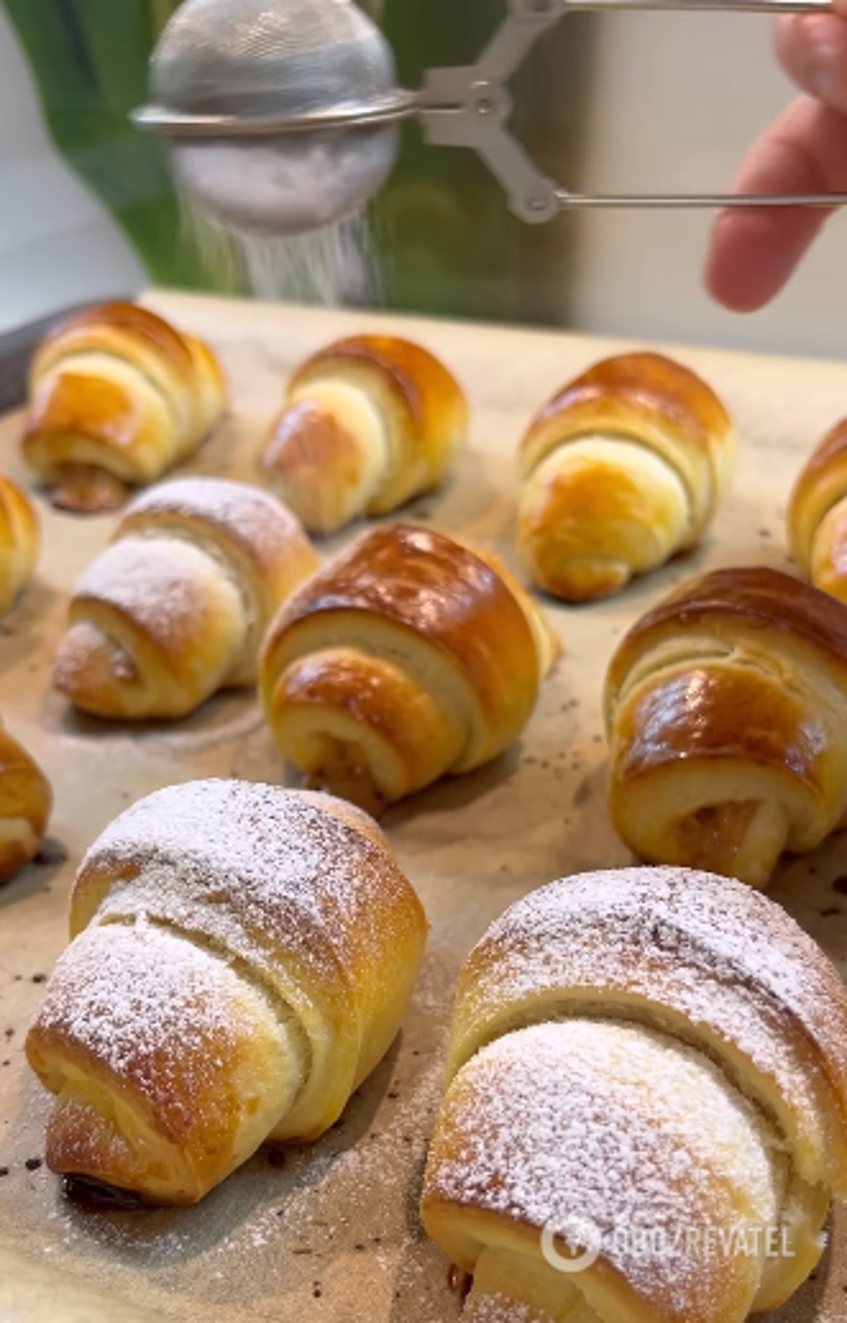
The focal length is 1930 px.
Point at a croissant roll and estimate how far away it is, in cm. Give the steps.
Location: (221, 986)
Opposite edges: (88, 1186), (349, 807)
Apparent size = sqrt((349 - 88)^2 + (1186 - 807)^2) = 460 px
True size ≈ 7.5 cm
Distance = focal length * true size / apparent size = 1930 * 7.5 / 460 = 31.5 cm
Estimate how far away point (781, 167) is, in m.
0.406
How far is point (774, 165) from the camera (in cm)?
40.7
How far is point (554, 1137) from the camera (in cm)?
27.6
